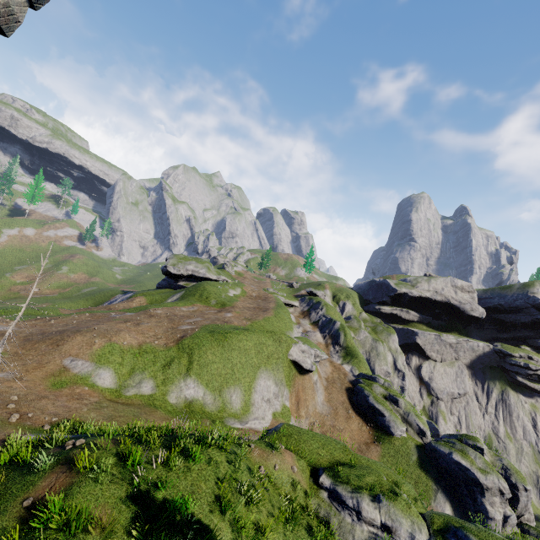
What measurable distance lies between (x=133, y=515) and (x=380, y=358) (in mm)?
47433

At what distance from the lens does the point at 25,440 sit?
10875 mm

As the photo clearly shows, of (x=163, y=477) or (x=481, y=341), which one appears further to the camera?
(x=481, y=341)

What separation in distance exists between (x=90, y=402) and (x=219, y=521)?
12938 mm

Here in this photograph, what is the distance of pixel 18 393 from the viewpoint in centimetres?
1582

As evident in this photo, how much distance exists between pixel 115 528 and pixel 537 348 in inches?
3043

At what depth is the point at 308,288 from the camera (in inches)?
2395

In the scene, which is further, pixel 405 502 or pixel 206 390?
pixel 206 390

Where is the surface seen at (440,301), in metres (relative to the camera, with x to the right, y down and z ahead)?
(37.68, 7.01, 59.84)

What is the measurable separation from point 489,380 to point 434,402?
1337 centimetres

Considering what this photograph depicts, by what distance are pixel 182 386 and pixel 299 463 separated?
11776 mm

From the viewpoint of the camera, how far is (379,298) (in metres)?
62.9

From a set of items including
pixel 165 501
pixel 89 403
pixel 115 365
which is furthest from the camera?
pixel 115 365

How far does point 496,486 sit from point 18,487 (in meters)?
30.4

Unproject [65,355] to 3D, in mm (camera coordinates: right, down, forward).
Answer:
(-15393, 6443, 20312)

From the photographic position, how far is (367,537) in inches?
495

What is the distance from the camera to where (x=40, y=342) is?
829 inches

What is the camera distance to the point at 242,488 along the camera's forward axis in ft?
34.8

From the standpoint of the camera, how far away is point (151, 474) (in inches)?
358

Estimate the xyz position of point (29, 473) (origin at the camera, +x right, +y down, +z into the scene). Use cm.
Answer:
(-829, 703, 932)

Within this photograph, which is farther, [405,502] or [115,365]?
[115,365]

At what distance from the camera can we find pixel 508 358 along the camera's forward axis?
5384 cm

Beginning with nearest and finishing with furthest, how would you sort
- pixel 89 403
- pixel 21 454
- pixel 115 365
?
1. pixel 21 454
2. pixel 89 403
3. pixel 115 365
